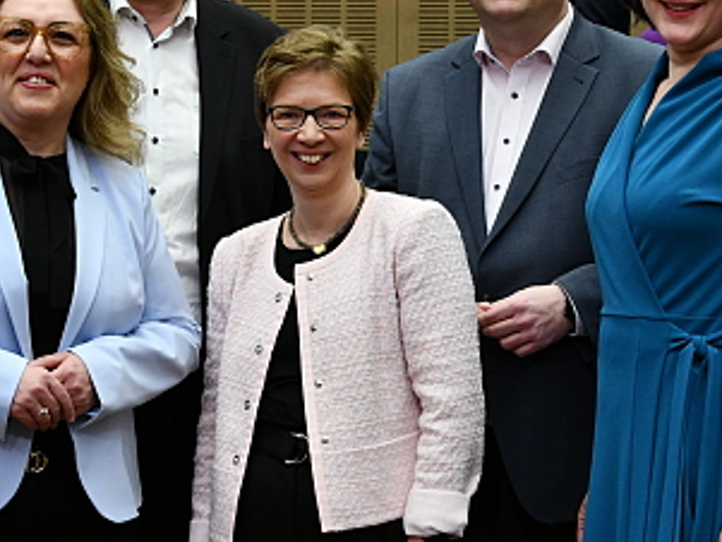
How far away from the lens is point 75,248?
2.65 meters

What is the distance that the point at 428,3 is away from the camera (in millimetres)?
10016

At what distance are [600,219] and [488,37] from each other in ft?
1.86

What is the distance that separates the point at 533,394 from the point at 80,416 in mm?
730

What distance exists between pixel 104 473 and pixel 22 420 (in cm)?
17

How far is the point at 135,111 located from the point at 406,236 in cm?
73

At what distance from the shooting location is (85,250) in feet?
8.66

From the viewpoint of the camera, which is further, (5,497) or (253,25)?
(253,25)

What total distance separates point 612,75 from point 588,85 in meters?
0.05

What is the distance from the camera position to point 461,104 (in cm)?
292

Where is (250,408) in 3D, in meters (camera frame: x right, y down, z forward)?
(-0.17, 0.21, 2.61)

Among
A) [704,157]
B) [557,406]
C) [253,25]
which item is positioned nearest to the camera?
[704,157]

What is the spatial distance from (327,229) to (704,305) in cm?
63

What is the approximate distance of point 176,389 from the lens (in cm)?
302

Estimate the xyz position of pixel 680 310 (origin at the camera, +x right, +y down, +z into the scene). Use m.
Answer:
(0.45, 0.06, 2.39)

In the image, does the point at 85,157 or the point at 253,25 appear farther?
the point at 253,25

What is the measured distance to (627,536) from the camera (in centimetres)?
243

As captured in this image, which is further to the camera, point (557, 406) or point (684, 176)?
point (557, 406)

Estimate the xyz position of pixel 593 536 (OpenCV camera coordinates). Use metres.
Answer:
(0.34, 0.38, 2.49)

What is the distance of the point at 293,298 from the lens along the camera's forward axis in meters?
2.63

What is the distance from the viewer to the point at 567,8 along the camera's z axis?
2.95 meters

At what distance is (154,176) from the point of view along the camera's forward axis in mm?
3095

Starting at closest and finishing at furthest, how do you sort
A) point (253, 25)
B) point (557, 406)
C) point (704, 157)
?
1. point (704, 157)
2. point (557, 406)
3. point (253, 25)
